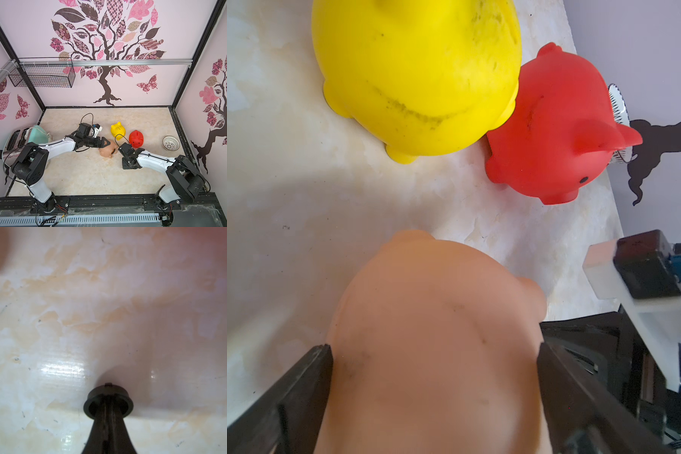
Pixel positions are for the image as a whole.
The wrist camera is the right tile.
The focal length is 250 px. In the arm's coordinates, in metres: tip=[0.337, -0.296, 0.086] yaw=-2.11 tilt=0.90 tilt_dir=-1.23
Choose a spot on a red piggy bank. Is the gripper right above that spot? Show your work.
Red piggy bank: at (549, 137)
Going straight down, the gripper lands at: (431, 361)
Error right in the picture ~ 0.124 m
Error up in the picture ~ 0.126 m
Picture right, in the arm's axes = (cos(yaw), sin(yaw)) = (cos(-2.11), sin(-2.11)) = (-0.513, -0.858)
Picture up, in the arm's axes = (-sin(yaw), cos(yaw)) = (0.858, -0.513)
Move = error right * picture right + error up * picture up = 0.124 * (-0.513, -0.858) + 0.126 * (0.858, -0.513) = (0.044, -0.171) m
New position = tip + move = (0.337, -0.296) + (0.044, -0.171) = (0.381, -0.467) m
Length of the move = sqrt(0.044**2 + (-0.171)**2) = 0.177 m
Lined up (within 0.02 m)? 0.177 >= 0.02, so no
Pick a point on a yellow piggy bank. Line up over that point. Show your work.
Yellow piggy bank: at (416, 74)
Going straight down, the gripper lands at: (431, 361)
Error right in the picture ~ -0.009 m
Error up in the picture ~ 0.109 m
Picture right, in the arm's axes = (cos(yaw), sin(yaw)) = (cos(-2.11), sin(-2.11)) = (-0.513, -0.858)
Picture up, in the arm's axes = (-sin(yaw), cos(yaw)) = (0.858, -0.513)
Move = error right * picture right + error up * picture up = -0.009 * (-0.513, -0.858) + 0.109 * (0.858, -0.513) = (0.098, -0.048) m
New position = tip + move = (0.337, -0.296) + (0.098, -0.048) = (0.435, -0.344) m
Length of the move = sqrt(0.098**2 + (-0.048)**2) = 0.109 m
Lined up before the move (within 0.02 m)? 0.109 >= 0.02, so no
